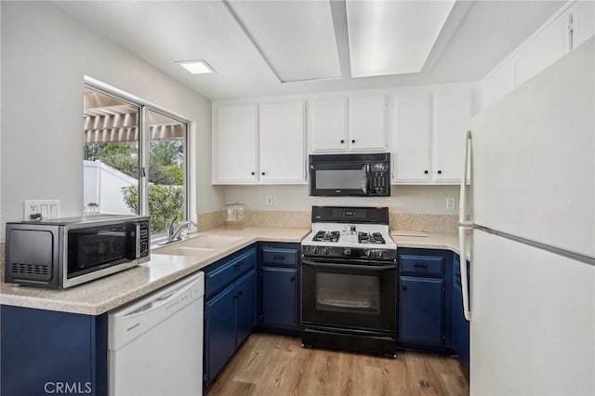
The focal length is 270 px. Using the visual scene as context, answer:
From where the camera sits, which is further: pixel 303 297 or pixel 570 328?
pixel 303 297

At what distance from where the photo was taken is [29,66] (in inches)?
52.2

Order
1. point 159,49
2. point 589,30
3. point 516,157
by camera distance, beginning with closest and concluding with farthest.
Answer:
1. point 516,157
2. point 589,30
3. point 159,49

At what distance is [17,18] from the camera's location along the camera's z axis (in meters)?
1.28

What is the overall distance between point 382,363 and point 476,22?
7.82ft

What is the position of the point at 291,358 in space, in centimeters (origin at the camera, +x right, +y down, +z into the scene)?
(-5, 127, 217)

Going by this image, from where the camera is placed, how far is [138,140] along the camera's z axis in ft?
7.09

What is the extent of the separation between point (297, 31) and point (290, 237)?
160 cm

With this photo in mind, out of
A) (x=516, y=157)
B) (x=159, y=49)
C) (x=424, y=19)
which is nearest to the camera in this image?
(x=516, y=157)

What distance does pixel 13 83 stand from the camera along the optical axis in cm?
127

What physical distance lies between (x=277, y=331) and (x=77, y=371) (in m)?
1.70

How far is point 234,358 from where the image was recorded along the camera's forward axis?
7.09 ft

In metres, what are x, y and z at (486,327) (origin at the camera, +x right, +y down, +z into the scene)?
(0.81, 0.55, 1.16)

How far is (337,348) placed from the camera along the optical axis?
7.44 feet

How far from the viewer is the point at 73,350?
1044 mm

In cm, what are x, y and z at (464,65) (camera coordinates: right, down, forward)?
(130, -103, 213)

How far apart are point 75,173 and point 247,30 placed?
132 cm

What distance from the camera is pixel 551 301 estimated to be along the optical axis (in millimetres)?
737

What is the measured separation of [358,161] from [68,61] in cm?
219

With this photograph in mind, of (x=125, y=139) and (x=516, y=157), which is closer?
(x=516, y=157)

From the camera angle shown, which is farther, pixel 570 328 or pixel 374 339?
pixel 374 339

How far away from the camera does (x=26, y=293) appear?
110 centimetres

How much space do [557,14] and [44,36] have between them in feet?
8.74
